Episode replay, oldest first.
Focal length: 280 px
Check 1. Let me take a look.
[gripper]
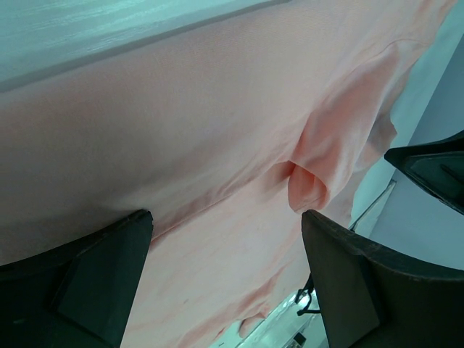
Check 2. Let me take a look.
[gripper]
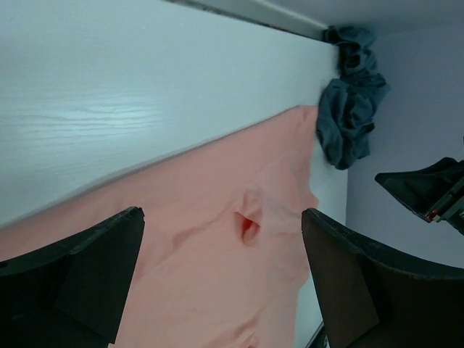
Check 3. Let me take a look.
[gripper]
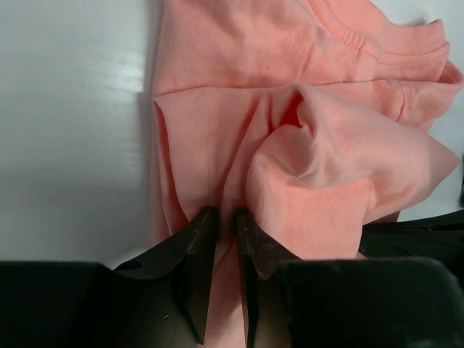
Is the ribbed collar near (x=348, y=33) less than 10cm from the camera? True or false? False
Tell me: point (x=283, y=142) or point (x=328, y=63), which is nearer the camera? Point (x=283, y=142)
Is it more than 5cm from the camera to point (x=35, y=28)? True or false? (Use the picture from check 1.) True
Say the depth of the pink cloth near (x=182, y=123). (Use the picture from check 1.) 12.7cm
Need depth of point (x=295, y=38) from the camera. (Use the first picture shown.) 15.0cm
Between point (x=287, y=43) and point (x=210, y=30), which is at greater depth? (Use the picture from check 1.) Point (x=287, y=43)
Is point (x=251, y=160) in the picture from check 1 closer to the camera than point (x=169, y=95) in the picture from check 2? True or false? True
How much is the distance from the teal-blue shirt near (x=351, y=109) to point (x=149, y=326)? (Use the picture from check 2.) 55.5cm
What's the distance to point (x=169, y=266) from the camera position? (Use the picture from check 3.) 7.3cm
